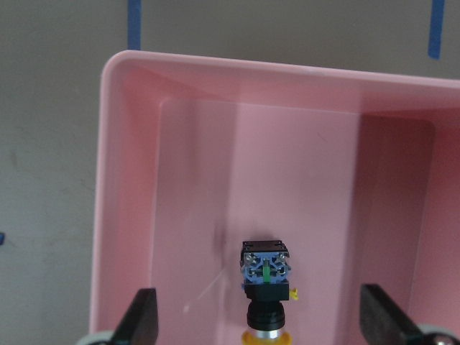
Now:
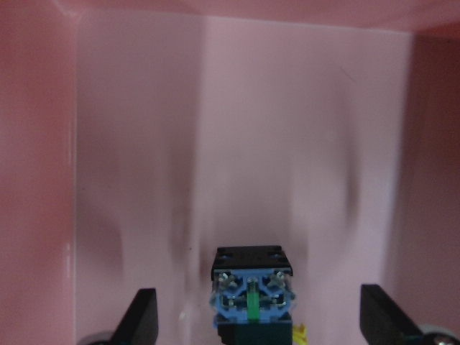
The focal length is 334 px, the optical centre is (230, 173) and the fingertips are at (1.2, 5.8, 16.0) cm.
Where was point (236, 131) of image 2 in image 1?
[255, 170]
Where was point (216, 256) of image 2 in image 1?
[242, 246]
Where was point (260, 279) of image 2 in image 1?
[270, 258]
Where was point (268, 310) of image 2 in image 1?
[275, 276]
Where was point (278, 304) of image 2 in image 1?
[281, 273]
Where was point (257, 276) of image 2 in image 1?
[269, 256]
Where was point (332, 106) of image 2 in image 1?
[312, 156]
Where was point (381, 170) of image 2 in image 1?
[342, 195]
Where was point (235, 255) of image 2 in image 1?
[254, 245]
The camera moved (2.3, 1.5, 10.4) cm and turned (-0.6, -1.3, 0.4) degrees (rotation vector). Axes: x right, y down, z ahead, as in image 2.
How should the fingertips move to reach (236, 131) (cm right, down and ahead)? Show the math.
Same point in image 1: (255, 170)
Lens distortion: small
Corrected for the turn = (255, 170) rotated by (0.6, 1.3, -0.4) degrees = (263, 166)
Disparity in y = 166 - 131 = 35 px
Pixels from centre = 166 - 173 = -7 px
Depth = (focal length × move down - pixels from centre × move ahead) / disparity = (334 × 1.5 - (-7) × 10.4) / 35 = (501 - (-72.8)) / 35 = 573.8 / 35 = 16.4 cm
Right of the camera = (x - centre x) × depth / focal length = (236 - 230) × 16.4 / 334 = 0.3 cm
Down from the camera = (y - centre y) × depth / focal length = (131 - 173) × 16.4 / 334 = -2.1 cm
From the fingertips = (right, down, depth) - fingertips = (0.3, -2.1, 16.4) - (1.2, 5.8, 16.0) = (-0.9, -7.9, 0.4) cm
Between the fingers? no
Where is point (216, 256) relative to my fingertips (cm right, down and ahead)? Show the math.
Same point in image 1: (242, 246)
Lens distortion: small
Corrected for the turn = (242, 246) rotated by (0.6, 1.3, -0.4) degrees = (250, 242)
Disparity in x = 250 - 216 = 34 px
Pixels from centre = 250 - 230 = 20 px
Depth = (focal length × move right - pixels from centre × move ahead) / disparity = (334 × 2.3 - 20 × 10.4) / 34 = (768.2 - 208) / 34 = 560.2 / 34 = 16.5 cm
Right of the camera = (x - centre x) × depth / focal length = (216 - 230) × 16.5 / 334 = -0.7 cm
Down from the camera = (y - centre y) × depth / focal length = (256 - 173) × 16.5 / 334 = 4.1 cm
From the fingertips = (right, down, depth) - fingertips = (-0.7, 4.1, 16.5) - (1.2, 5.8, 16.0) = (-1.9, -1.7, 0.5) cm
Between the fingers? maybe
